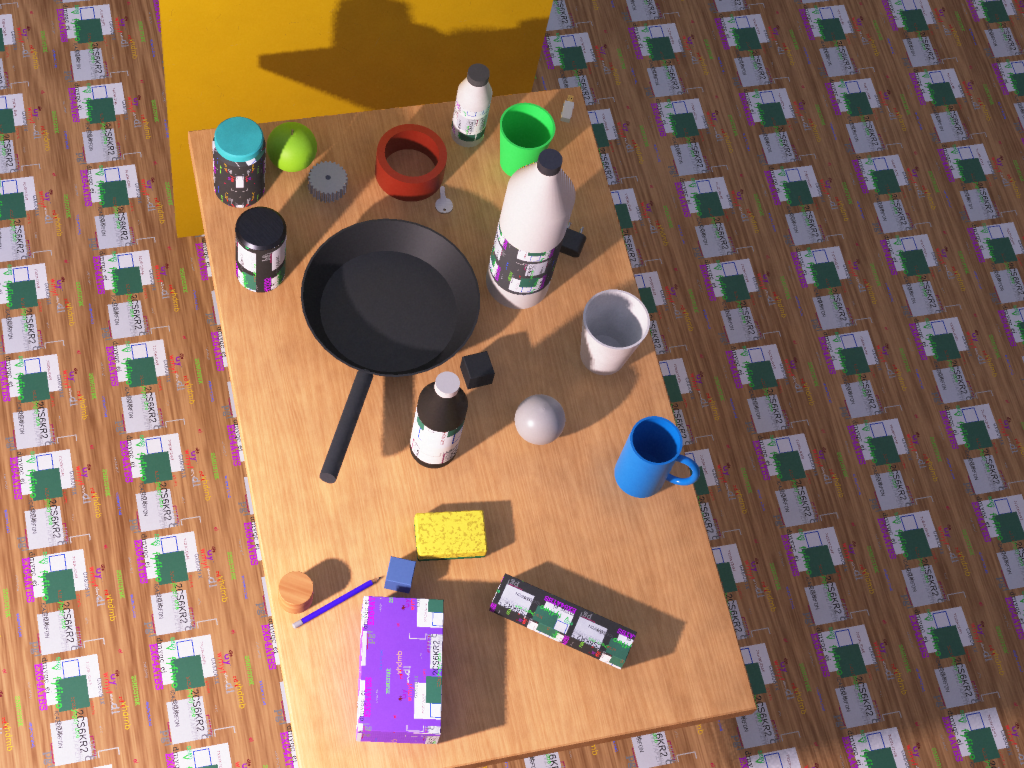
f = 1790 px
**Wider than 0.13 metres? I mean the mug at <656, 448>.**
no

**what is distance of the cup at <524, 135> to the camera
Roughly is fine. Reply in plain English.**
The camera is 2.6 metres from the cup at <524, 135>.

